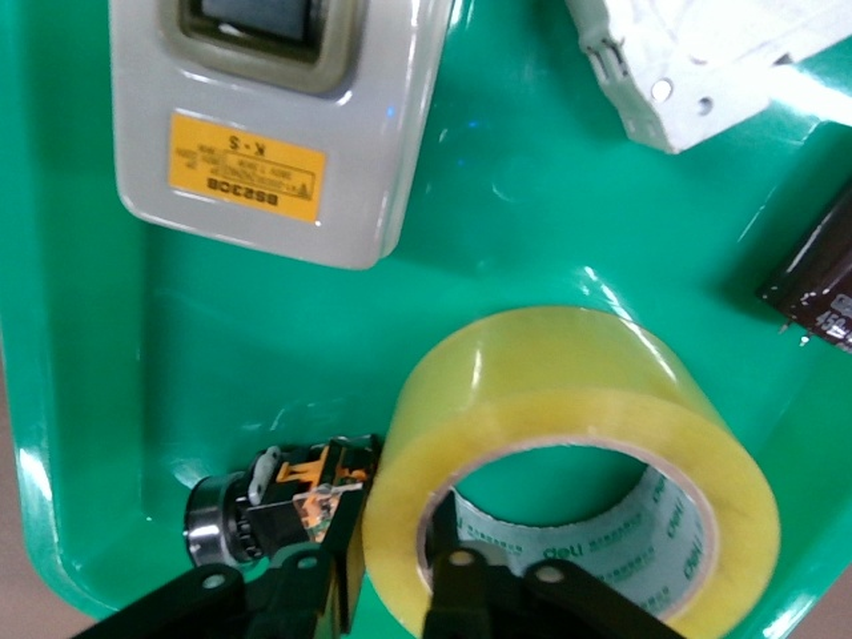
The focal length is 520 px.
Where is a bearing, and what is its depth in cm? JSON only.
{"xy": [218, 518], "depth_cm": 17.0}
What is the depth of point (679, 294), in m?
0.155
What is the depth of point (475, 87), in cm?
13.5
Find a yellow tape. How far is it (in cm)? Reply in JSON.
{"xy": [573, 466], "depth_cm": 18.4}
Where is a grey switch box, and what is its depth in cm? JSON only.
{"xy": [268, 120], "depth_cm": 9.4}
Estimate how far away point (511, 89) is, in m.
0.134
